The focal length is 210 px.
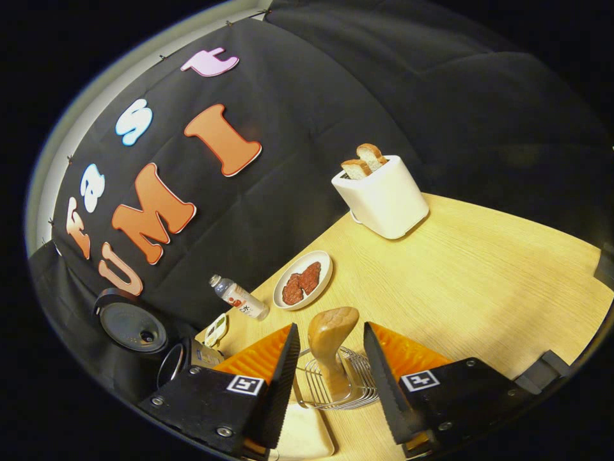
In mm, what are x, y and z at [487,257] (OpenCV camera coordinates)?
(280, 46, 222)

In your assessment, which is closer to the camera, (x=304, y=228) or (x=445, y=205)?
(x=445, y=205)

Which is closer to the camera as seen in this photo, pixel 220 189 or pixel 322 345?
pixel 322 345

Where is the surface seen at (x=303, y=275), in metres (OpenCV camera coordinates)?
(-0.011, 0.144, 0.561)

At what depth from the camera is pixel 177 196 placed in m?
0.636

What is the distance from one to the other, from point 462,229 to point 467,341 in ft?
0.787

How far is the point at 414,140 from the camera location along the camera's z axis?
0.629m

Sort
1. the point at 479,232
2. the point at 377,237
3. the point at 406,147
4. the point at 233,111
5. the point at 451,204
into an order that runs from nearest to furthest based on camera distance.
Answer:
the point at 479,232 < the point at 451,204 < the point at 377,237 < the point at 233,111 < the point at 406,147

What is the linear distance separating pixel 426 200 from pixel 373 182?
21.7 cm

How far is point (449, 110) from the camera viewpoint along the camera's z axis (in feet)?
1.315

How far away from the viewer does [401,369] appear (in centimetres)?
7.1

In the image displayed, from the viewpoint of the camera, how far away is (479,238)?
0.257 meters

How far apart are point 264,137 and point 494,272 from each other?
2.432ft

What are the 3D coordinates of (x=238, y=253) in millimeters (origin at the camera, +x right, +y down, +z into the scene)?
(-267, 98, 750)

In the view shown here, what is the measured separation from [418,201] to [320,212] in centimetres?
41.9

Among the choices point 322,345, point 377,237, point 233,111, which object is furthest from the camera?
point 233,111

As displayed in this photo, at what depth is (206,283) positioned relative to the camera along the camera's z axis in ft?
2.538

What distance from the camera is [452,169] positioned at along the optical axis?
57.8 cm

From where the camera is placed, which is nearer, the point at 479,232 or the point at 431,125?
the point at 479,232

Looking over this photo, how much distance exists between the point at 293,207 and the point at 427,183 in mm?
585

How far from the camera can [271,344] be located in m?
0.112

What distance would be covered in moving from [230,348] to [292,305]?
32.0cm

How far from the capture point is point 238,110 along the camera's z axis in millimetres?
574
